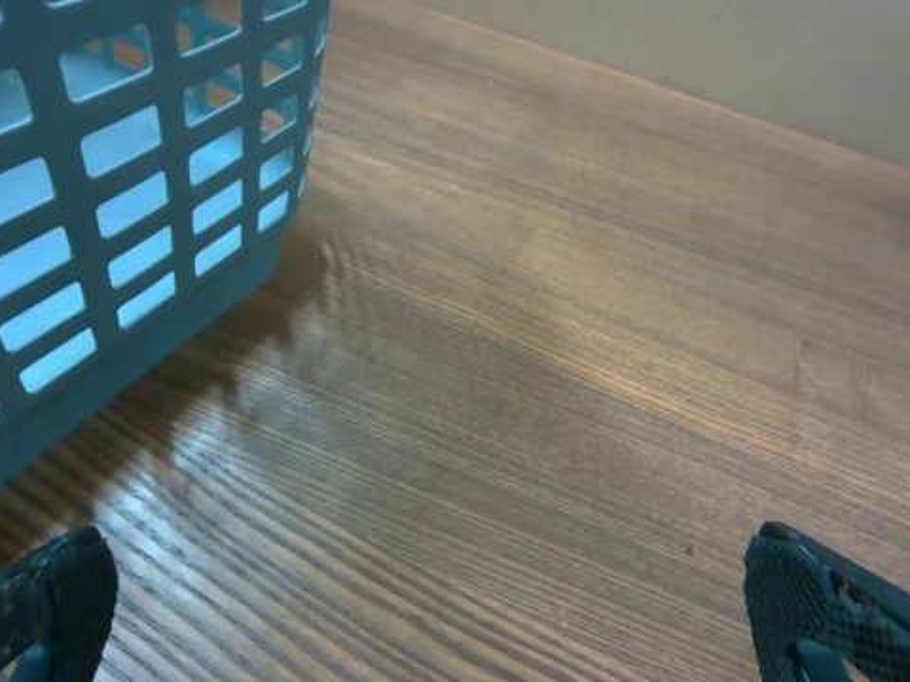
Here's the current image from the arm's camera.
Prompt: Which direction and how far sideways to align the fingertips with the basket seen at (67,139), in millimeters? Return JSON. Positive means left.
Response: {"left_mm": 91}

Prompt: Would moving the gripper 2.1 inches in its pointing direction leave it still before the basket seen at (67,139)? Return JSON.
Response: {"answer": true}

